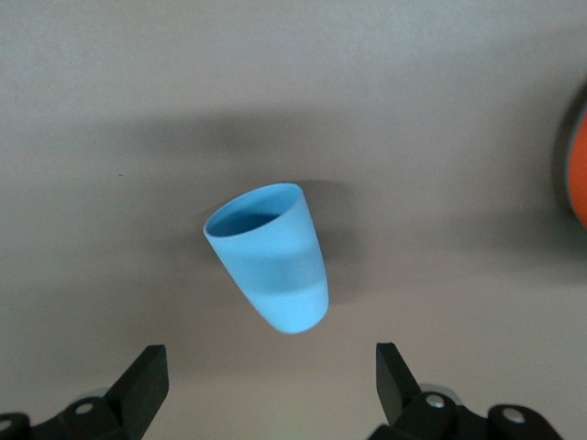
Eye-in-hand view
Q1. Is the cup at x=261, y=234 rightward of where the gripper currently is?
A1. No.

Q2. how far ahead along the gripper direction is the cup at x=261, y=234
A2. 2.9 inches.

